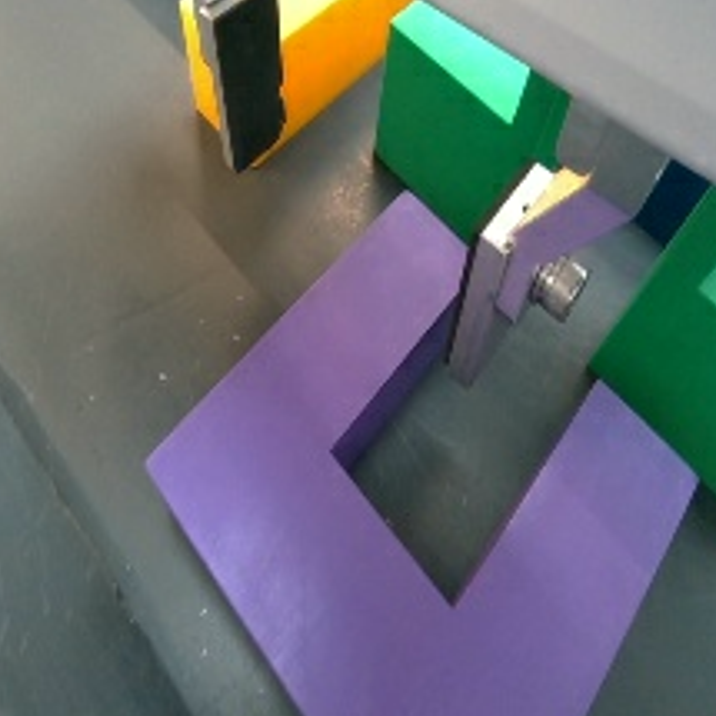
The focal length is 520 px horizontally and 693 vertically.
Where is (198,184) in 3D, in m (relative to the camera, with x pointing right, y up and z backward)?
(-0.062, 0.050, -0.196)

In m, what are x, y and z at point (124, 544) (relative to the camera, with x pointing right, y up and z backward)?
(-0.067, -0.040, -0.145)

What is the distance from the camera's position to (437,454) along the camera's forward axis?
0.166 meters

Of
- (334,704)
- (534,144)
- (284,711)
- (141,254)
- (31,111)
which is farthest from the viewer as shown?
(31,111)

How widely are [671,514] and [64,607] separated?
0.150 meters

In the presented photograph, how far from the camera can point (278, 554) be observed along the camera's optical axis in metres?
0.120

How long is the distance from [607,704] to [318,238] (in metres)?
0.140

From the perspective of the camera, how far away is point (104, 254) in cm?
18.1

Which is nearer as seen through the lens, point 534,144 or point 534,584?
point 534,584

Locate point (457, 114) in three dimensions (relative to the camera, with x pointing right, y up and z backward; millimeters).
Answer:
(32, 60, -170)

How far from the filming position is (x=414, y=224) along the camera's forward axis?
16.0cm

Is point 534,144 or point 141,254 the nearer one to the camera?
point 534,144

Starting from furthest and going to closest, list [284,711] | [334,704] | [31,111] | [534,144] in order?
[31,111], [534,144], [284,711], [334,704]

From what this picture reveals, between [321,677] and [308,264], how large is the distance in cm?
10.9

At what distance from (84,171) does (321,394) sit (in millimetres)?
129

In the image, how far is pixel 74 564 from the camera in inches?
5.07

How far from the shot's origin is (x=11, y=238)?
180 millimetres

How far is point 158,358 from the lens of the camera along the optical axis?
168 millimetres

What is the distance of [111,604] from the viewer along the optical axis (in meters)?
0.128

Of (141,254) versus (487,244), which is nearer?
(487,244)

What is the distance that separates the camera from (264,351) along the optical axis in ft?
0.455

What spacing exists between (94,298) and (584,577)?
0.161 metres

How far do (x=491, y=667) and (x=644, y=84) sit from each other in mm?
93
